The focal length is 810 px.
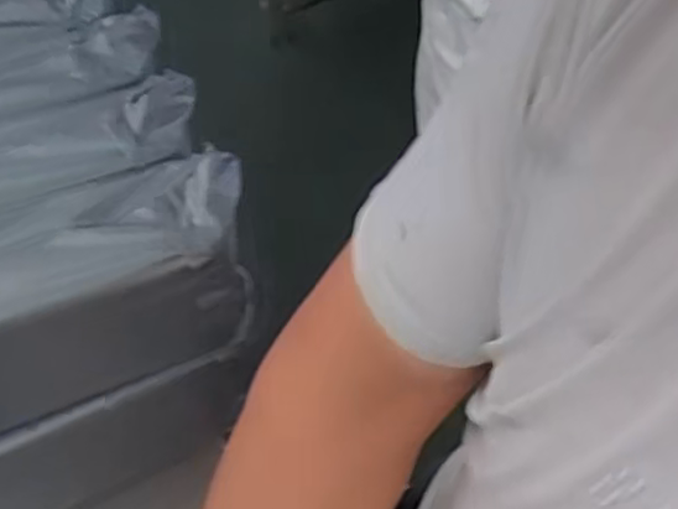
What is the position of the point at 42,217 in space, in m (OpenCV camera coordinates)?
(-0.199, -0.025, 0.523)

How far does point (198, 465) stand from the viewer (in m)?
0.68

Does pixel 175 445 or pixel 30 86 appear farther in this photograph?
pixel 175 445

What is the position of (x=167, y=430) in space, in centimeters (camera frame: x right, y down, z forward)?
(-14.2, 14.5, 65.7)

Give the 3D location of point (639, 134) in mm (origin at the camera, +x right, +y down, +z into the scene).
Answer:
(86, -35, 245)

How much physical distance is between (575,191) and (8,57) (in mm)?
506

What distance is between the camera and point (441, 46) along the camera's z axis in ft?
5.75

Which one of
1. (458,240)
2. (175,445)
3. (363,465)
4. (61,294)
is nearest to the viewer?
(458,240)

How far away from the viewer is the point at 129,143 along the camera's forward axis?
0.57 metres

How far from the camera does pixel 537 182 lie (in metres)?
0.28

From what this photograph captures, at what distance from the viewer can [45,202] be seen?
1.748 feet

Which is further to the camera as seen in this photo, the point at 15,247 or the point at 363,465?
the point at 15,247

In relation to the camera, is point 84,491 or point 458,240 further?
point 84,491

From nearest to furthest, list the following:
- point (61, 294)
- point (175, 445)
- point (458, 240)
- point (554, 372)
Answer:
point (554, 372) → point (458, 240) → point (61, 294) → point (175, 445)

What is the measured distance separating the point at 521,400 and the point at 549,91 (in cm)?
10.7

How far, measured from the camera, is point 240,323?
0.63 meters

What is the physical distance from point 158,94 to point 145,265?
144 millimetres

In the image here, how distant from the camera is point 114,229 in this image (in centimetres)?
52.1

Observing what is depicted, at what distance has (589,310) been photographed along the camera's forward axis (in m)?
0.26

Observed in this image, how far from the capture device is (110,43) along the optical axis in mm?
624

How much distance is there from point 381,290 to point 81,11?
17.74 inches

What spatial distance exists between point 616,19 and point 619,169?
44 millimetres

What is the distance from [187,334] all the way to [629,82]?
0.41 meters
